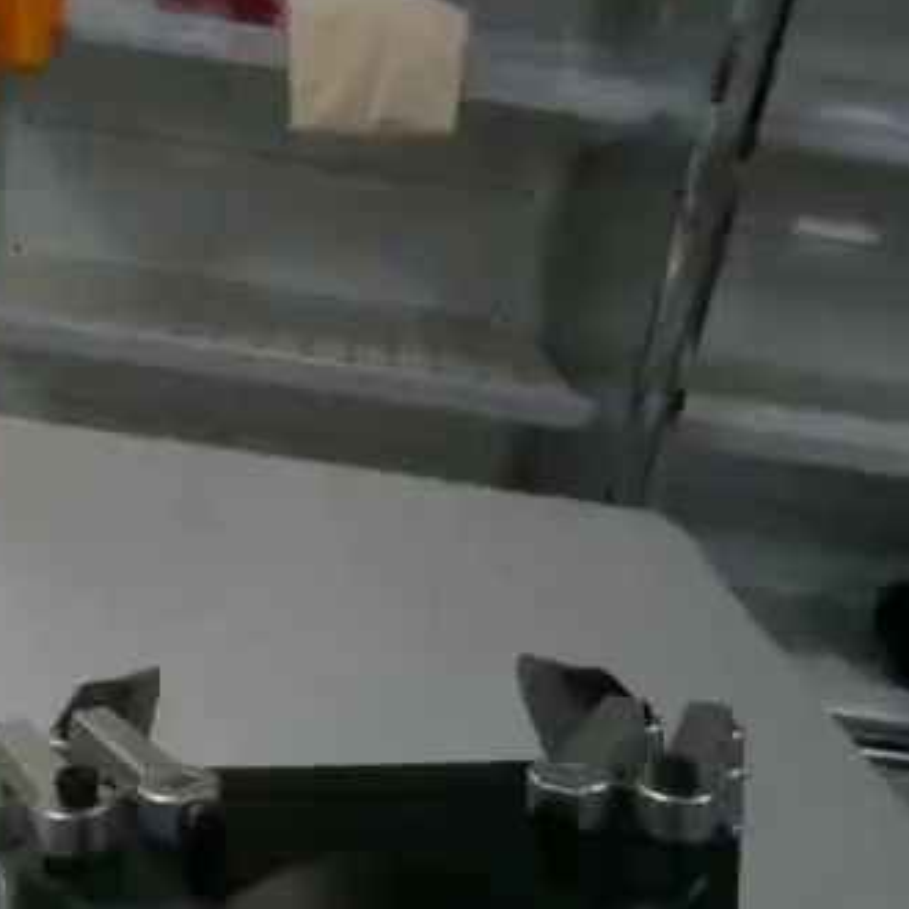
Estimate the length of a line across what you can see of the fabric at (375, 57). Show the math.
Physical span ≈ 18.9 cm
Edges: (290, 57), (461, 57)
Apparent span = 461 - 290 = 171 px
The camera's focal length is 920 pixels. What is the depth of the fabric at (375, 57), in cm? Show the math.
Depth = focal length × physical span / apparent span = 920 × 18.9 / 171 = 101.7 cm
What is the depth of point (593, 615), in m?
0.465
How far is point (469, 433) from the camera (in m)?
1.509
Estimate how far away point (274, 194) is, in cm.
141.3
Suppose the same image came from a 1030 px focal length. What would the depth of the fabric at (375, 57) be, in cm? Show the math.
Depth = focal length × physical span / apparent span = 1030 × 18.9 / 171 = 113.8 cm
